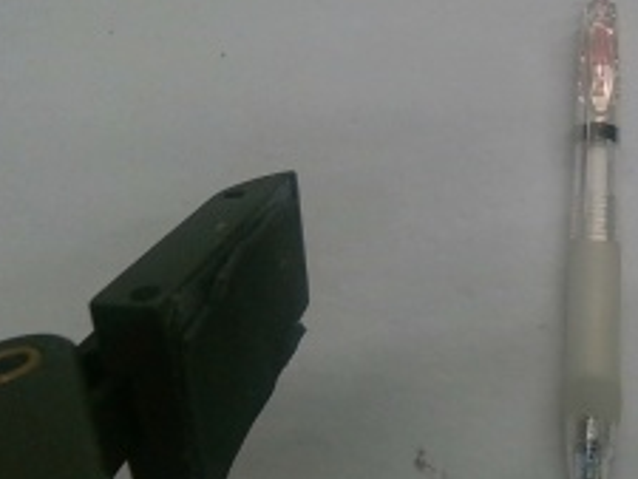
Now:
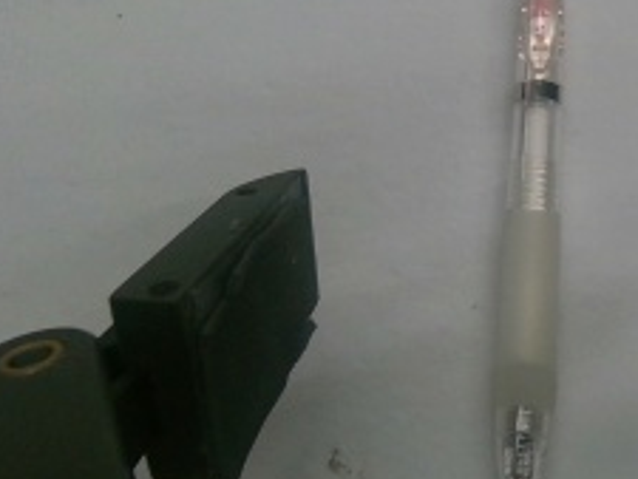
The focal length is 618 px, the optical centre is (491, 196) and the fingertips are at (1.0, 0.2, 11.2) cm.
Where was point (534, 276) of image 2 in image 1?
[598, 299]
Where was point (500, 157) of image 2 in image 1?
[563, 191]
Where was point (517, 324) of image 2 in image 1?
[583, 342]
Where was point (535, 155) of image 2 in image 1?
[596, 191]
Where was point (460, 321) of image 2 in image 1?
[527, 339]
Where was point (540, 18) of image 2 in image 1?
[599, 66]
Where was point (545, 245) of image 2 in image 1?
[608, 271]
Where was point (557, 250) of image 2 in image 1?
[618, 276]
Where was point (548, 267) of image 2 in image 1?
[611, 291]
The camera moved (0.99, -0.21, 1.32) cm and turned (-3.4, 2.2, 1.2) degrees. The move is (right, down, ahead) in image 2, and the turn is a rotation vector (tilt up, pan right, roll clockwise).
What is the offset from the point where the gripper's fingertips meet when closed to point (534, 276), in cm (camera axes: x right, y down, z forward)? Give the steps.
Same point in image 1: (598, 299)
Lens distortion: small
Corrected for the turn = (598, 299) rotated by (3.4, -2.2, -1.2) degrees = (575, 259)
Parallax in x = 575 - 534 = 41 px
Pixels from centre = 575 - 491 = 84 px
Depth = (focal length × move right - pixels from centre × move ahead) / parallax = (618 × 0.99 - 84 × 1.32) / 41 = (611.82 - 110.88) / 41 = 500.94 / 41 = 12.2 cm
Right of the camera = (x - centre x) × depth / focal length = (534 - 491) × 12.2 / 618 = 0.8 cm
Down from the camera = (y - centre y) × depth / focal length = (276 - 196) × 12.2 / 618 = 1.6 cm
From the fingertips = (right, down, depth) - fingertips = (0.8, 1.6, 12.2) - (1.0, 0.2, 11.2) = (-0.2, 1.4, 1.0) cm
Between the fingers? maybe
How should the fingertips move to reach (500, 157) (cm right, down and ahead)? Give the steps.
Same point in image 1: (563, 191)
Lens distortion: small
Corrected for the turn = (563, 191) rotated by (3.4, -2.2, -1.2) degrees = (539, 153)
Parallax in x = 539 - 500 = 39 px
Pixels from centre = 539 - 491 = 48 px
Depth = (focal length × move right - pixels from centre × move ahead) / parallax = (618 × 0.99 - 48 × 1.32) / 39 = (611.82 - 63.36) / 39 = 548.46 / 39 = 14.1 cm
Right of the camera = (x - centre x) × depth / focal length = (500 - 491) × 14.1 / 618 = 0.2 cm
Down from the camera = (y - centre y) × depth / focal length = (157 - 196) × 14.1 / 618 = -0.9 cm
From the fingertips = (right, down, depth) - fingertips = (0.2, -0.9, 14.1) - (1.0, 0.2, 11.2) = (-0.8, -1.1, 2.9) cm
Between the fingers? no
